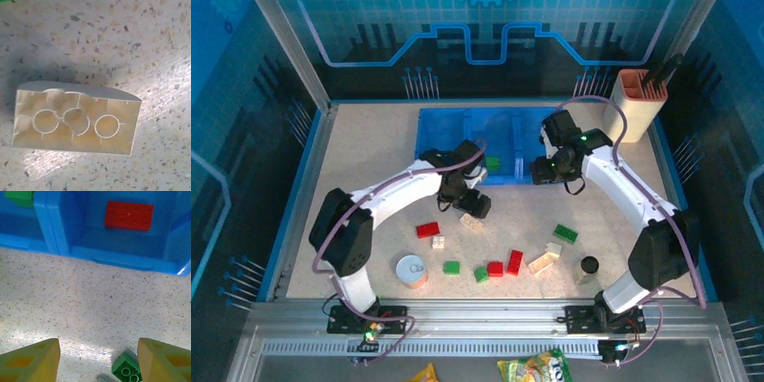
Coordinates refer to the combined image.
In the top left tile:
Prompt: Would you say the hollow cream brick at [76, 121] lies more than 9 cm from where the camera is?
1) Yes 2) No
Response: 1) Yes

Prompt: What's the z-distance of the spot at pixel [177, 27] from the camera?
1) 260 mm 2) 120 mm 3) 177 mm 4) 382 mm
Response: 3) 177 mm

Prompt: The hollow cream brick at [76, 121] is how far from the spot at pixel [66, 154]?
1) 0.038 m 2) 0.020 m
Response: 1) 0.038 m

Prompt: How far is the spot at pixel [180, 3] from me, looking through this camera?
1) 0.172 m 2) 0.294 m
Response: 1) 0.172 m

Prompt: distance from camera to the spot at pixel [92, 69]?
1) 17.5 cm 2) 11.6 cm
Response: 1) 17.5 cm

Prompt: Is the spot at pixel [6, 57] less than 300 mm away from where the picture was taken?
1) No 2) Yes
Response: 2) Yes

